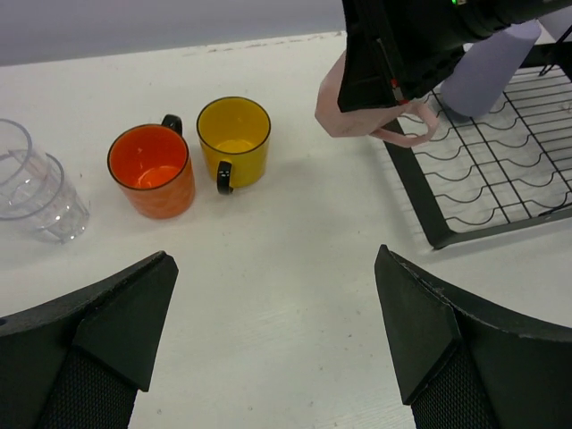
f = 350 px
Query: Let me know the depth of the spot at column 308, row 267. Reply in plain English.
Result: The z-distance from the camera to the spot at column 308, row 267 is 0.435 meters.
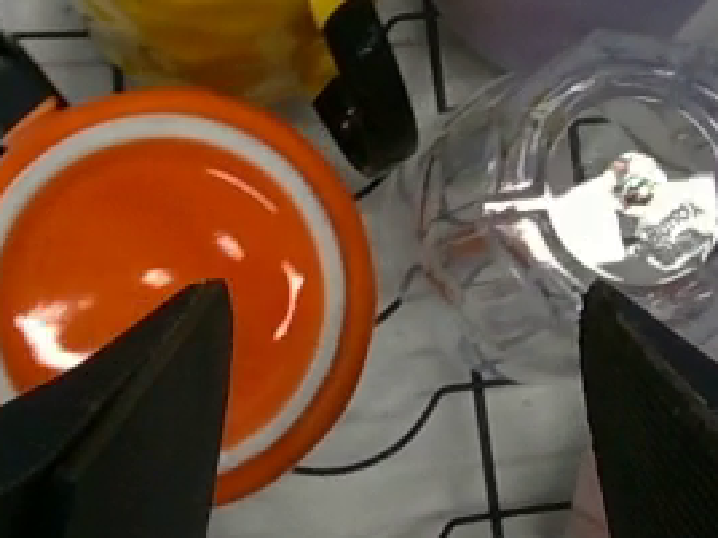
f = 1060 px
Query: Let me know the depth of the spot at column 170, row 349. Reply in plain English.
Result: The z-distance from the camera to the spot at column 170, row 349 is 0.119 meters.
